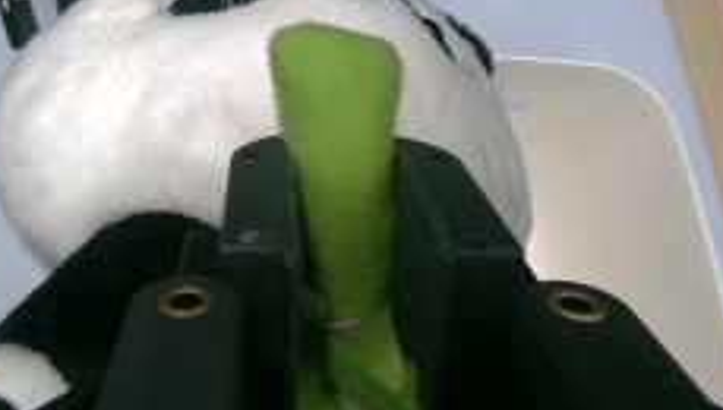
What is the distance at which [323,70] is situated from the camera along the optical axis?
9.6 cm

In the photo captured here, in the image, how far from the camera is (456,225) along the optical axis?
81mm

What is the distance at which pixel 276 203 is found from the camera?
84mm

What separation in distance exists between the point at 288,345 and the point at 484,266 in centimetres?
2.3

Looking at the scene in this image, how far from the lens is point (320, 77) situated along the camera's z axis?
0.314 feet

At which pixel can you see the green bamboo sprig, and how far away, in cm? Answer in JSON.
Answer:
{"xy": [336, 111], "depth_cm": 9.5}

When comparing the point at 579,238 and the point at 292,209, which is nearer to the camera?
the point at 292,209

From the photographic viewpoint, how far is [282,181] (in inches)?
3.53

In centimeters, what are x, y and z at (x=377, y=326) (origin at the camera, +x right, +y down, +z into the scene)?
(0.2, 1.8, 10.8)

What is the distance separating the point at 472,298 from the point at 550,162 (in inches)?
12.73

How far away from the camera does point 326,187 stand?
97 mm

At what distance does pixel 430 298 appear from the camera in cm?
8.2

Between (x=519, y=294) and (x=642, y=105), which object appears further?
(x=642, y=105)

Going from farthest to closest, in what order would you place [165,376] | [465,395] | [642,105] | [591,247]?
[591,247]
[642,105]
[465,395]
[165,376]

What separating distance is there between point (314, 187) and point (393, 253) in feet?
0.055

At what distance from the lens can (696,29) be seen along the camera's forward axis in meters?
0.577

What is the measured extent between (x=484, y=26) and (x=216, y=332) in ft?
1.546

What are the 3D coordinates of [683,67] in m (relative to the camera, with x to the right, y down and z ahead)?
(0.236, -0.103, 0.535)
